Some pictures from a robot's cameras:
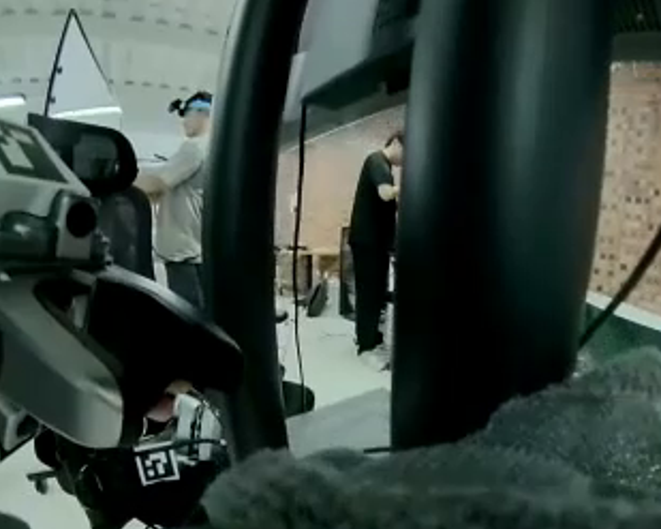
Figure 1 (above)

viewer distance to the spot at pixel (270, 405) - 0.24 metres
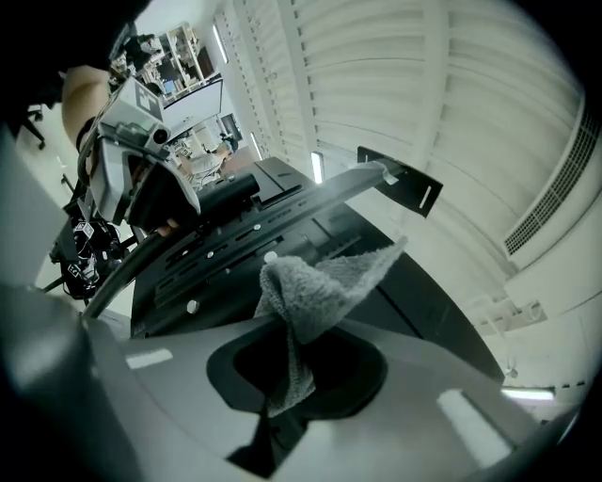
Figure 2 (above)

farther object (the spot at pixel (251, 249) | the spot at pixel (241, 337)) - The spot at pixel (251, 249)
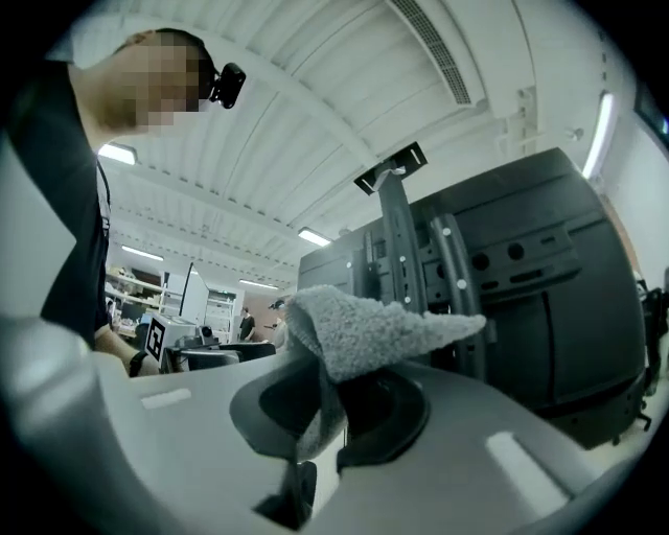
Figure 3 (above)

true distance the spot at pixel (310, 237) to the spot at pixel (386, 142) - 1.44 metres
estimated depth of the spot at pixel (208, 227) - 2.44 metres
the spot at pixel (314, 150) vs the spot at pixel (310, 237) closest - The spot at pixel (314, 150)
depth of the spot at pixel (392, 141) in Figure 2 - 1.09 metres
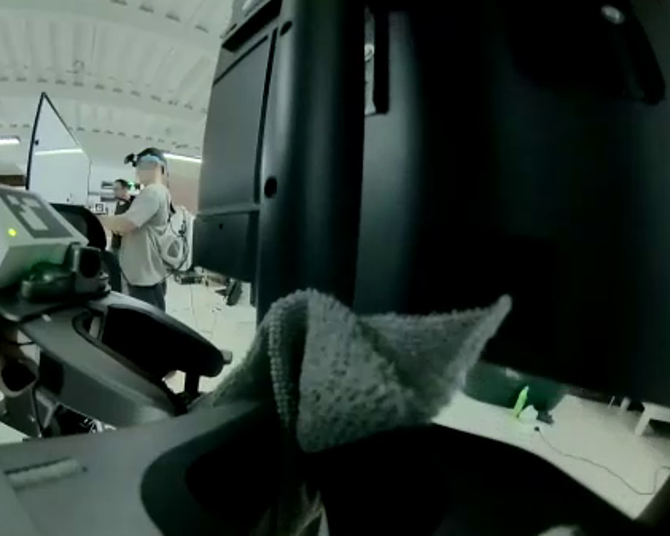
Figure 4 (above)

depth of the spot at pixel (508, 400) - 1.45 metres
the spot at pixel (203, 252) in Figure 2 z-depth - 0.21 metres
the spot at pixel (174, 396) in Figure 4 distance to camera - 0.09 metres
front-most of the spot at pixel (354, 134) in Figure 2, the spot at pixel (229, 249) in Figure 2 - The spot at pixel (229, 249) in Figure 2
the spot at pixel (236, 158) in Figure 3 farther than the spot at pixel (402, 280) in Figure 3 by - 1.04 metres
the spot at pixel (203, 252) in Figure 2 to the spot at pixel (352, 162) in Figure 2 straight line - 2.07 metres
